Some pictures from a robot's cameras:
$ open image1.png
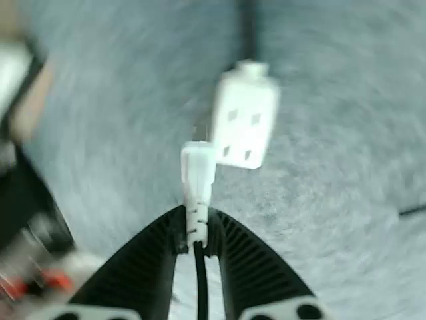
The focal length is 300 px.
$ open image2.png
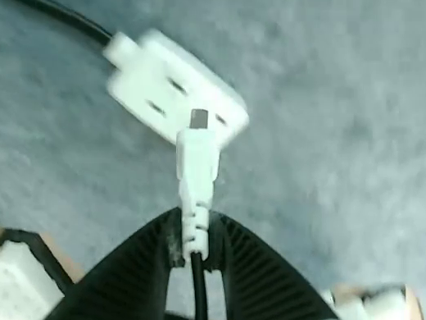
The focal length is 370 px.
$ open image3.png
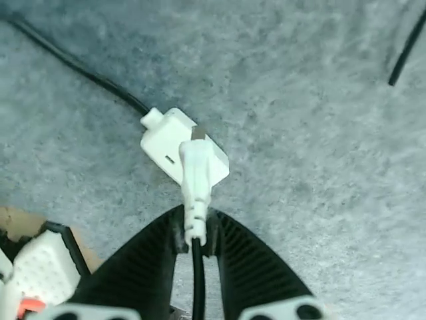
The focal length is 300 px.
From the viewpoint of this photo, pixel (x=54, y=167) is 0.189 m away.
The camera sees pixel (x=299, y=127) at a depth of 0.180 m.
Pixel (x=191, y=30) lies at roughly 0.152 m from the camera.
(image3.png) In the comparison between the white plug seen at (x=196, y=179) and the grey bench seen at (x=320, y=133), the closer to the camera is the white plug.
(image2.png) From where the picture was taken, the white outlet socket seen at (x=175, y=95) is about 0.136 m away.
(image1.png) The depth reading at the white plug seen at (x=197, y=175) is 0.126 m.
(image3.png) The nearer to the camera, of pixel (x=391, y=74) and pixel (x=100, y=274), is pixel (x=100, y=274).
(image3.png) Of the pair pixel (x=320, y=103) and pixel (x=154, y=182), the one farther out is pixel (x=154, y=182).
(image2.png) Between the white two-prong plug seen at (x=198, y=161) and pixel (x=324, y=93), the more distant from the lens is pixel (x=324, y=93).
